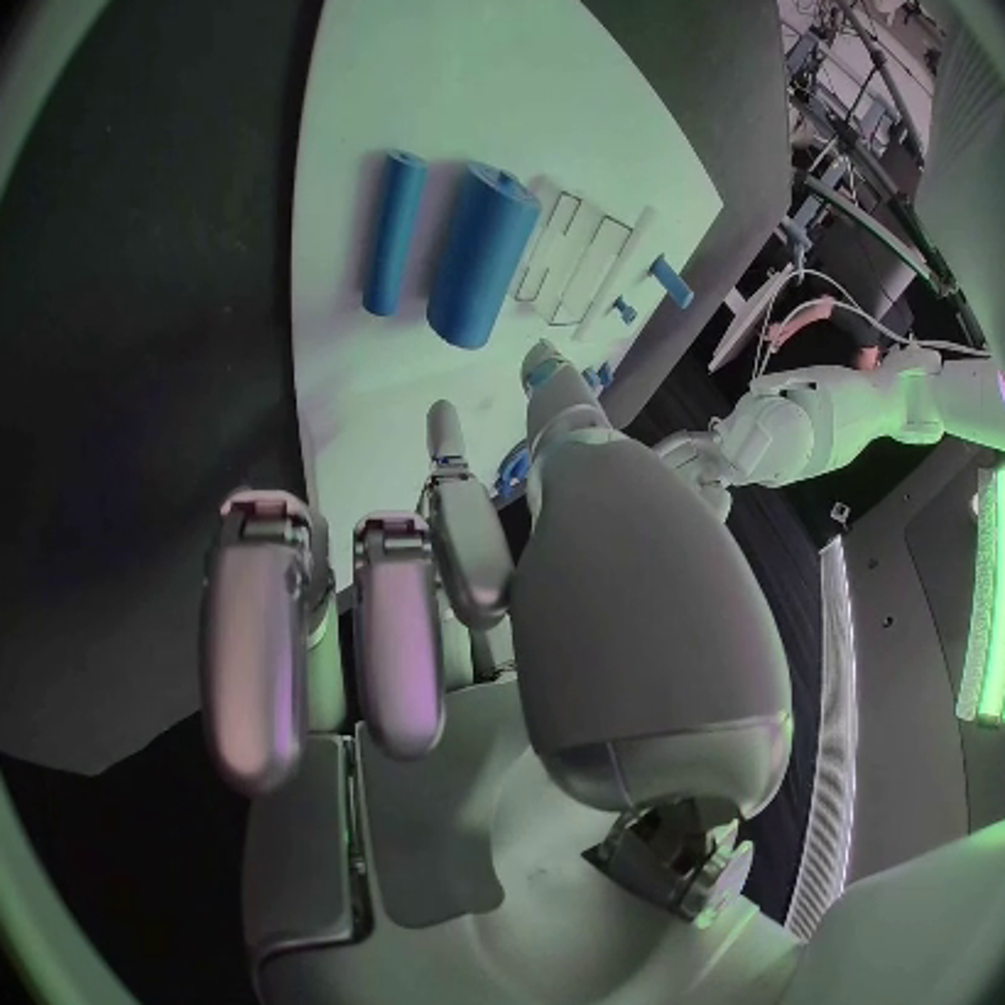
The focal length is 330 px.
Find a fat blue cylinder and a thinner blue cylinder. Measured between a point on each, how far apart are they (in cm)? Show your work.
Fat blue cylinder: pixel (493, 219), depth ≈ 10.8 cm
Thinner blue cylinder: pixel (403, 182), depth ≈ 8.7 cm
Offset across the image ≈ 2.8 cm
Depth offset = 10.8 − 8.7 = 2.1 cm
Total distance = √(offset across the image² + depth offset²) = √(2.8² + 2.1²) = 3.5 cm
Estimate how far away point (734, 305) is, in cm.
132.2
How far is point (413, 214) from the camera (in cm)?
9.7
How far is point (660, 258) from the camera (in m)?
0.258
